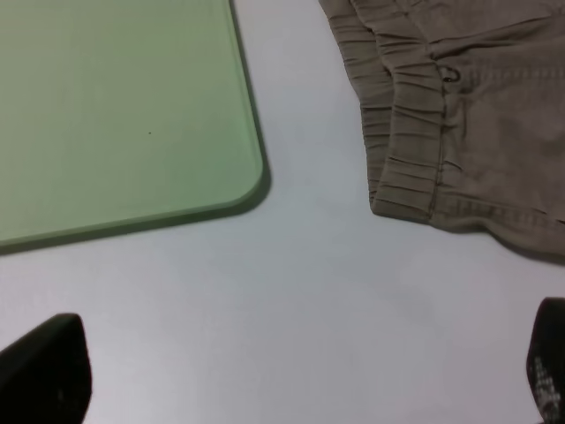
Can you tell how far point <460, 265> is from the camera?
1. 38 centimetres 2. 55 centimetres 3. 115 centimetres 4. 79 centimetres
1

I need the depth offset of point <487, 16> relative to point <431, 217>, please.
1. 8 centimetres 2. 4 centimetres
1

From the camera, how far is point <100, 337>?
1. 35 centimetres 2. 20 centimetres
1

How far away does point <515, 220> sit from the point where this was shot?
1. 38 centimetres 2. 74 centimetres
1

